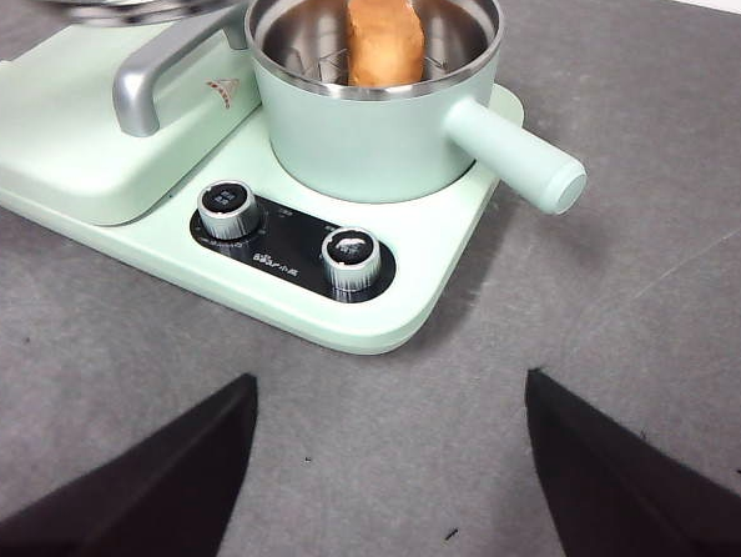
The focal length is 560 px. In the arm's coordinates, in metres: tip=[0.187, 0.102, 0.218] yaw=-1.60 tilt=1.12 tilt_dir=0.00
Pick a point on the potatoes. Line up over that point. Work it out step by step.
Potatoes: at (383, 35)
Going straight down, the gripper lands: below the picture
Error right in the picture ≈ -0.009 m
Error up in the picture ≈ 0.269 m
Picture right, in the arm's axes = (cos(yaw), sin(yaw)) = (cos(-1.60), sin(-1.60)) = (-0.029, -1.000)
Picture up, in the arm's axes = (-sin(yaw), cos(yaw)) = (1.000, -0.029)
Move = error right · picture right + error up · picture up = -0.009 · (-0.029, -1.000) + 0.269 · (1.000, -0.029) = (0.269, 0.001) m
New position = tip + move = (0.187, 0.102) + (0.269, 0.001) = (0.456, 0.103) m
Distance to move = √(0.269² + 0.001²) = 0.269 m
Lined up before the move (within 0.02 m)? 0.269 ≥ 0.02, so no
